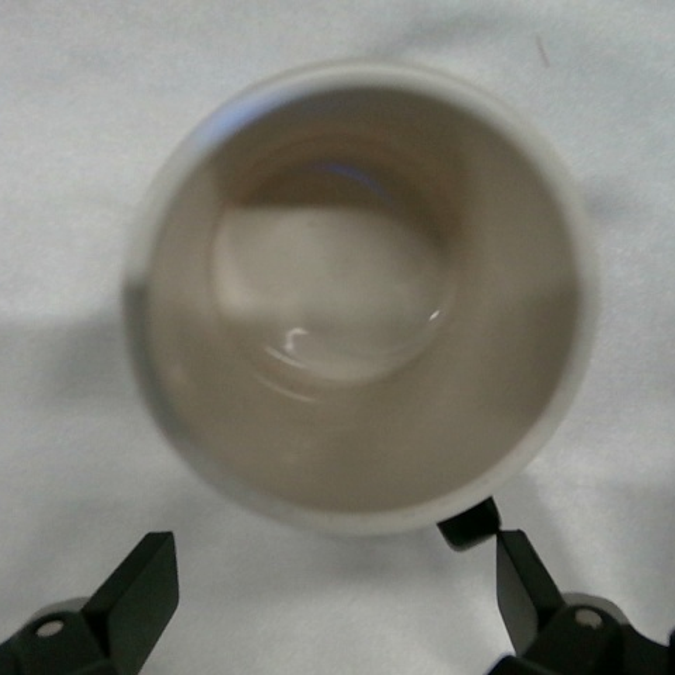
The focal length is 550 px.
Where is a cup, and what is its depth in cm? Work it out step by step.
Position in the image: (359, 287)
Opposite edges: (359, 62), (359, 533)
Span in the image = 533 - 62 = 471 px
Real span ≈ 15.0 cm
Depth = focal length × real span / span in the image = 550 × 15.0 / 471 = 17.5 cm
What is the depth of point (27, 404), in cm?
19.3
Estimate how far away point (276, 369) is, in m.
0.191
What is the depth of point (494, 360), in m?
0.187
